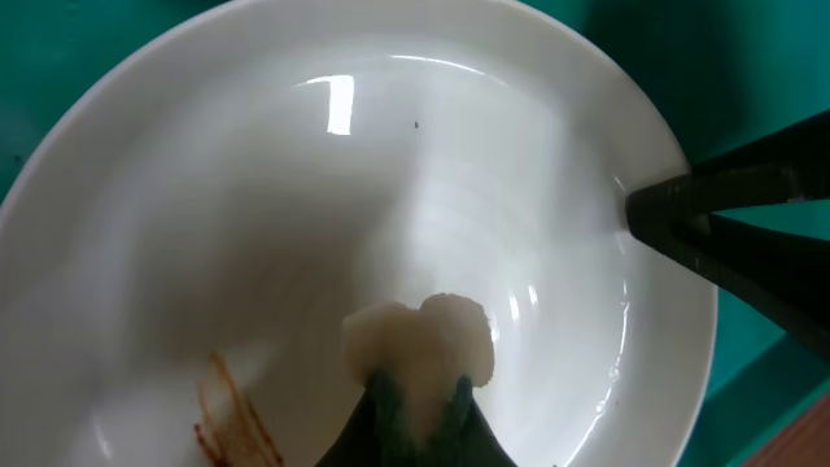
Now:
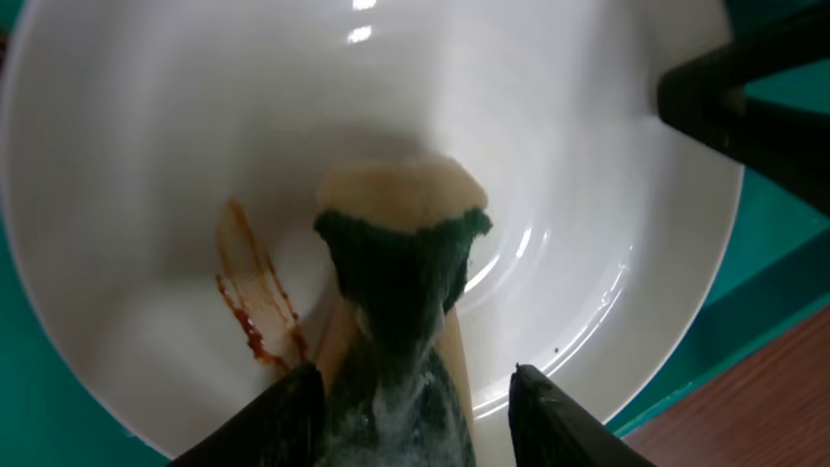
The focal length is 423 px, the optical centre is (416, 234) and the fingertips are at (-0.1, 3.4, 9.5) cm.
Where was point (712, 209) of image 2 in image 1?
[694, 314]
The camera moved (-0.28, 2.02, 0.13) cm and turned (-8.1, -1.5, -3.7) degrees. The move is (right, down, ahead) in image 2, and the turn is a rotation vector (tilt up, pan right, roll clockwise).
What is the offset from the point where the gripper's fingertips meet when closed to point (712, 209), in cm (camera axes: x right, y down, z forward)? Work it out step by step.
Match in image 1: (694, 314)
Lens distortion: small
Without the rotation = (694, 314) rotated by (8.1, 1.5, 3.7) degrees = (701, 272)
Disparity in y = 272 - 209 = 63 px
Pixels from centre = 272 - 234 = 38 px
Depth = (focal length · move down - pixels from centre · move ahead) / disparity = (423 · 2.02 - 38 · 0.13) / 63 = (854.46 - 4.94) / 63 = 849.52 / 63 = 13.5 cm
Right of the camera ≈ 9.6 cm
Down from the camera ≈ -0.8 cm
Offset = (right, down, depth) - fingertips = (9.6, -0.8, 13.5) - (-0.1, 3.4, 9.5) = (9.7, -4.2, 4.0) cm
Would closing now pinch that exact spot? no
